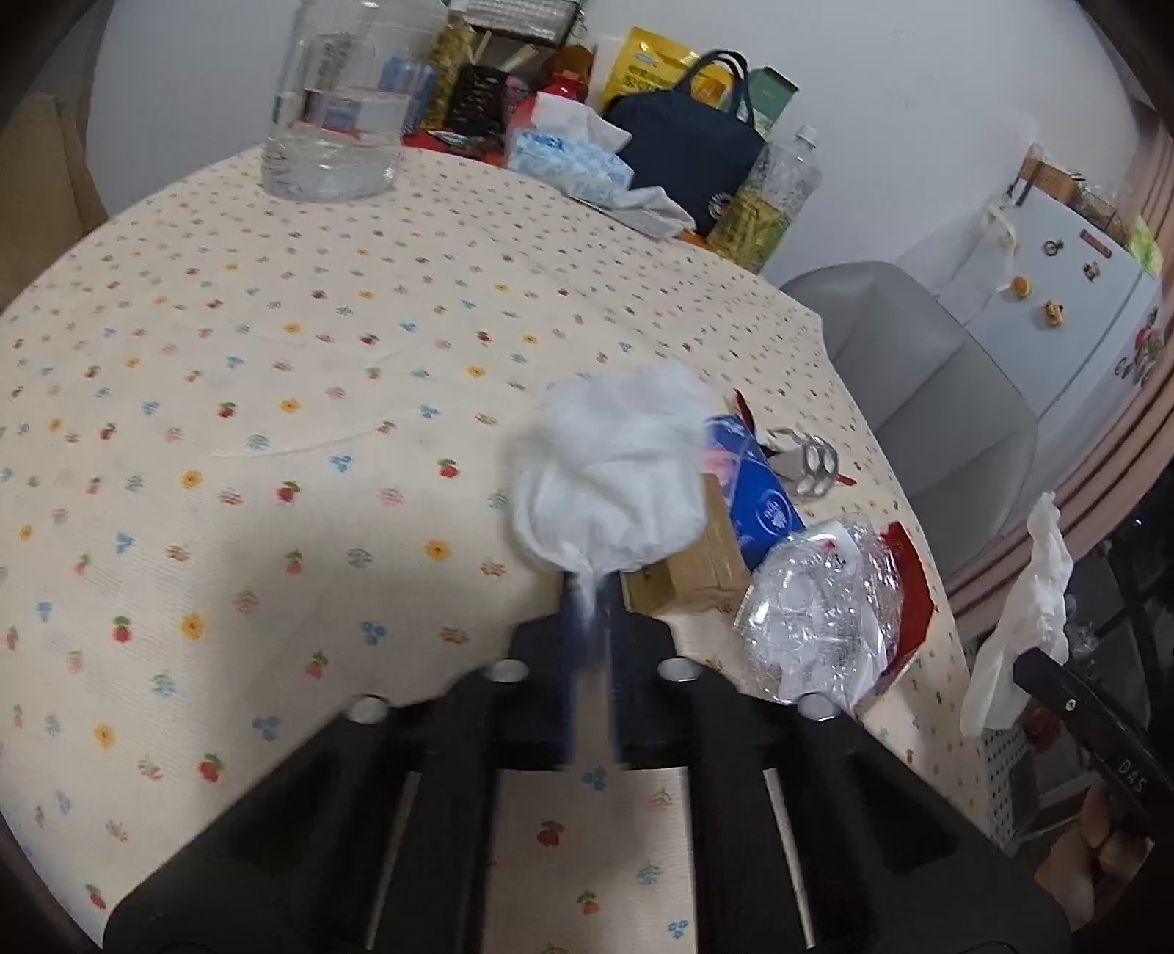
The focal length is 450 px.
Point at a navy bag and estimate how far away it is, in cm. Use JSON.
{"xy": [687, 147], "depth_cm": 47.5}
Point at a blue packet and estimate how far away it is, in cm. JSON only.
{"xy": [764, 514], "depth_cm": 17.3}
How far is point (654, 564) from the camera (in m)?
0.138
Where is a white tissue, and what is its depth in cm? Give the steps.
Pixel: (609, 494)
Endpoints: (555, 383), (676, 551)
Apparent size = √((676 - 555)² + (551 - 383)²) = 207 px
Real size ≈ 5.7 cm
Distance = focal length · real size / apparent size = 450 · 5.7 / 207 = 12.4 cm
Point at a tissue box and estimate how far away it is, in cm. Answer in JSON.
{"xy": [588, 173], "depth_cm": 41.1}
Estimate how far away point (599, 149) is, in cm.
41.6
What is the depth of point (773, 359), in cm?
35.1
